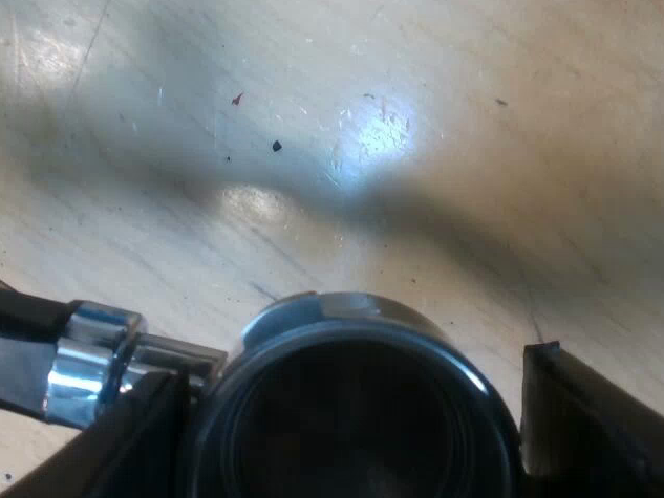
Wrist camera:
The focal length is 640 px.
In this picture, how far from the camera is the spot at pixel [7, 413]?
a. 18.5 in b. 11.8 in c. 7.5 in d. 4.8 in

b.

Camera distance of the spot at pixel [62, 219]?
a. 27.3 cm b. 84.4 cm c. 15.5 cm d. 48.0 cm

a.

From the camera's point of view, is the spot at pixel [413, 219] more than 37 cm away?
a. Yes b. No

b.

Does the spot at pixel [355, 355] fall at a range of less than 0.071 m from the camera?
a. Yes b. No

b.

